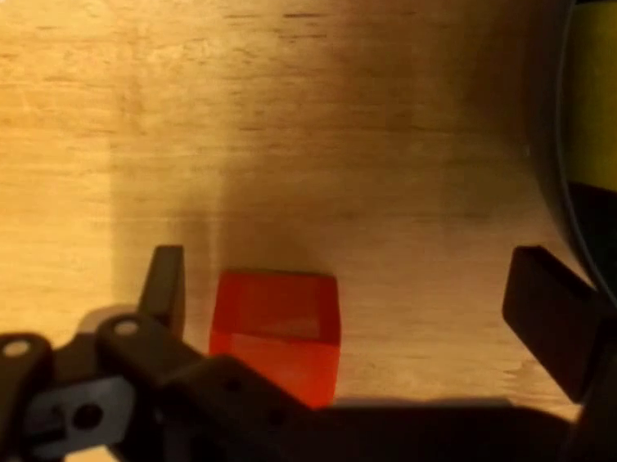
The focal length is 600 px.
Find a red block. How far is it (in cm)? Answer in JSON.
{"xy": [276, 318], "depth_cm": 18.6}
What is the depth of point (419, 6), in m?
0.181
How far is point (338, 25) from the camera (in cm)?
18.4
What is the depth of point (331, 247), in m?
0.205
